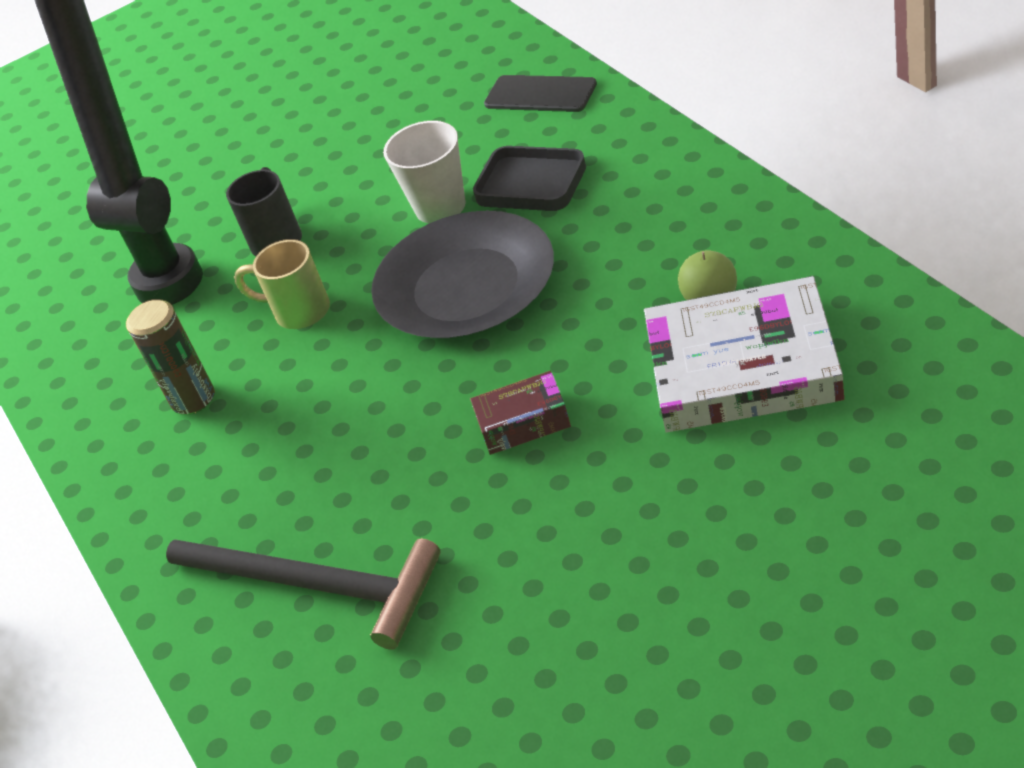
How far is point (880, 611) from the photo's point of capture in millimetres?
1276

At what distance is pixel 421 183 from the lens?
1.739 metres

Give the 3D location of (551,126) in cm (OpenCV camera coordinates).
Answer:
(5.1, -33.1, 188.4)

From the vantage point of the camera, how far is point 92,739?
2.398 m

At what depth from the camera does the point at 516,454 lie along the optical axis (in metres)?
1.499

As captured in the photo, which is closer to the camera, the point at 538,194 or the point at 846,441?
the point at 846,441

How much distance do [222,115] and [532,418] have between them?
83.9cm

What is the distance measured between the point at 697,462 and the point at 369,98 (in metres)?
0.840

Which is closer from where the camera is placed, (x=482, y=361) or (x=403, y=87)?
(x=482, y=361)

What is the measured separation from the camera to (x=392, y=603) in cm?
136.5

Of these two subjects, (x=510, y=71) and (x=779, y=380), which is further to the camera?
(x=510, y=71)

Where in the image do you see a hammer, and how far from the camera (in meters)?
[325, 579], 1.407 meters

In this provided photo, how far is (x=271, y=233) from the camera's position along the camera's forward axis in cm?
179.0

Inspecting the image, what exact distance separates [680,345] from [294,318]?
0.470 meters

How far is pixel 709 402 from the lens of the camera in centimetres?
144.7

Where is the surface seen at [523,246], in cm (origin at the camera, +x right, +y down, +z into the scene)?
(1.3, -16.0, 170.9)

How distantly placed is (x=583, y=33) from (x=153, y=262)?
79.17 inches

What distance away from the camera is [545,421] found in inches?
58.79
